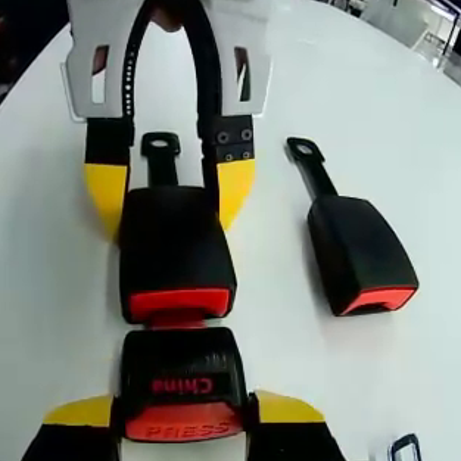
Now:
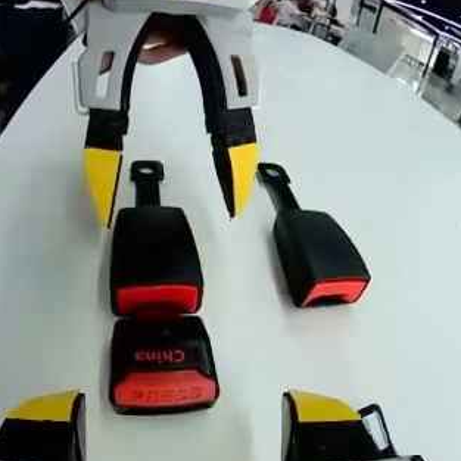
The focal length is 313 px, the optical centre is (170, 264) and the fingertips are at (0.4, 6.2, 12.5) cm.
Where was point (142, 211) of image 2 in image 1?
[155, 193]
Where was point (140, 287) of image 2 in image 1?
[157, 292]
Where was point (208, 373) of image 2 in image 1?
[239, 403]
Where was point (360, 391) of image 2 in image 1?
[397, 416]
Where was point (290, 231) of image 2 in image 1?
[330, 225]
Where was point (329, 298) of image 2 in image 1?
[371, 306]
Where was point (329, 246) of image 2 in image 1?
[374, 246]
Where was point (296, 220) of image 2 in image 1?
[336, 210]
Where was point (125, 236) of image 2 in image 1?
[136, 229]
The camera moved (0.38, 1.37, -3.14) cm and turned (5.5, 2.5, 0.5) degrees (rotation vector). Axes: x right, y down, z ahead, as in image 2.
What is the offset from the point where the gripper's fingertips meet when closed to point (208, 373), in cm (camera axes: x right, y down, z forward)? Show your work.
In image 1: (239, 403)
Lens distortion: too large to triangulate
Depth by eye: about 13.2 cm
Right of the camera: about 1.7 cm
Down from the camera: about 4.8 cm
Offset = (right, down, depth) - fingertips = (1.7, 4.8, 13.2) - (0.4, 6.2, 12.5) = (1.3, -1.4, 0.7) cm
Between the fingers? maybe
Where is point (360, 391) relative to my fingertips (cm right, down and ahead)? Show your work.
In image 1: (397, 416)
Lens distortion: too large to triangulate
Depth by eye: about 15.2 cm
Right of the camera: about 11.5 cm
Down from the camera: about 7.6 cm
Offset = (right, down, depth) - fingertips = (11.5, 7.6, 15.2) - (0.4, 6.2, 12.5) = (11.1, 1.4, 2.7) cm
Between the fingers? no
